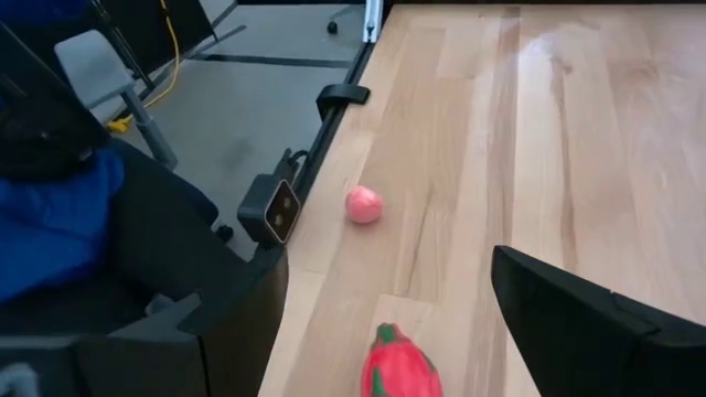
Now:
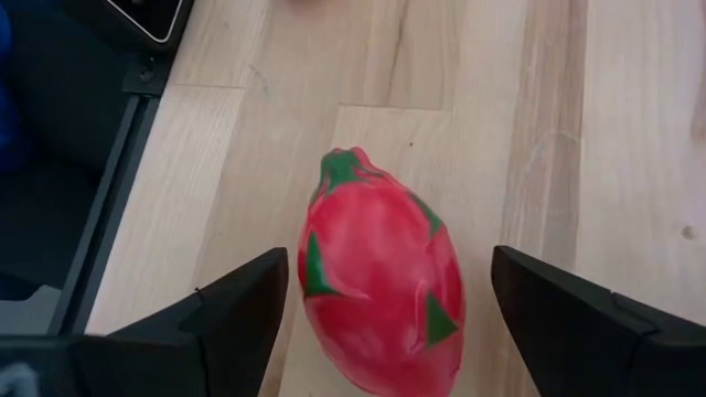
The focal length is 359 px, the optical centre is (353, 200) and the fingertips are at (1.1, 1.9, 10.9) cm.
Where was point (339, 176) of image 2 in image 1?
[386, 339]
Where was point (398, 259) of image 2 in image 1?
[414, 387]
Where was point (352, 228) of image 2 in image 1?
[394, 369]
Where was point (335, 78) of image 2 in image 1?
[379, 276]
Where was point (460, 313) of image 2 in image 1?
out of view
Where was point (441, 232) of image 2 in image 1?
[435, 374]
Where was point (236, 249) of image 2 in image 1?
[314, 377]
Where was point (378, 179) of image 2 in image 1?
[405, 342]
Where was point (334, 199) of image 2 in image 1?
[383, 351]
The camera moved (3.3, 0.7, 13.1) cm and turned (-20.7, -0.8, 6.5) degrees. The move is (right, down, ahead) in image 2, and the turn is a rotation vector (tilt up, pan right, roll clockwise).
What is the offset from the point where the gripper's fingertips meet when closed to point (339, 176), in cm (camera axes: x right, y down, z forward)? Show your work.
Same point in image 1: (386, 339)
Lens distortion: small
With the camera's turn undone = (386, 339) rotated by (20.7, 0.8, -6.5) degrees = (396, 199)
Shift in x = 396 - 339 = 57 px
Pixels from centre = 396 - 353 = 43 px
Depth = (focal length · move right - pixels from centre · move ahead) / shift = (359 · 3.3 - 43 · 13.1) / 57 = (1184.7 - 563.3) / 57 = 621.4 / 57 = 10.9 cm
Right of the camera = (x - centre x) · depth / focal length = (339 - 353) · 10.9 / 359 = -0.4 cm
Down from the camera = (y - centre y) · depth / focal length = (176 - 200) · 10.9 / 359 = -0.7 cm
Offset = (right, down, depth) - fingertips = (-0.4, -0.7, 10.9) - (1.1, 1.9, 10.9) = (-1.5, -2.6, 0.0) cm
Between the fingers? no
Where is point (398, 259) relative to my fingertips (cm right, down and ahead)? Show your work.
Same point in image 1: (414, 387)
Lens distortion: small, but the parallax is too slight for a reliable depth
Depth ≈ 8.6 cm
Right of the camera = (x - centre x) · depth / focal length = (398 - 353) · 8.6 / 359 = 1.1 cm
Down from the camera = (y - centre y) · depth / focal length = (259 - 200) · 8.6 / 359 = 1.4 cm
Offset = (right, down, depth) - fingertips = (1.1, 1.4, 8.6) - (1.1, 1.9, 10.9) = (0.0, -0.5, -2.3) cm
Between the fingers? maybe
